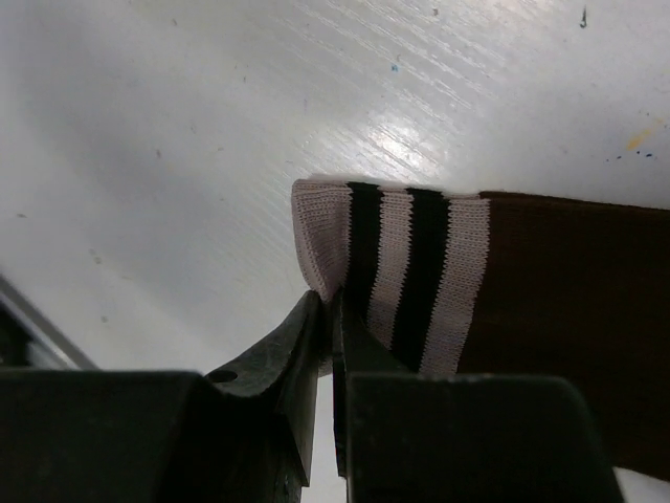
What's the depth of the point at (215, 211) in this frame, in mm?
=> 167
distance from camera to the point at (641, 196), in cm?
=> 10.1
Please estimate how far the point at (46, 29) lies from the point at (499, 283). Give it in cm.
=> 20.9
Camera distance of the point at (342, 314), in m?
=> 0.115
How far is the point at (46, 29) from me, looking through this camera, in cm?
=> 17.4
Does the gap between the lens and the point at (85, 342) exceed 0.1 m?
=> yes
